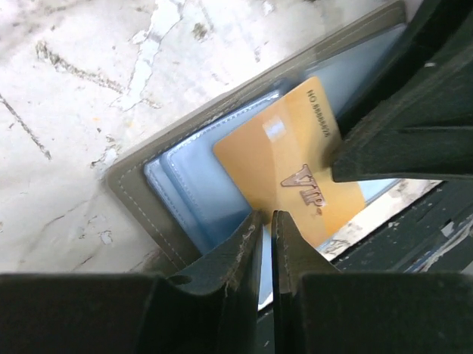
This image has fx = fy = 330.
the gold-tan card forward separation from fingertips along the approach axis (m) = 0.016
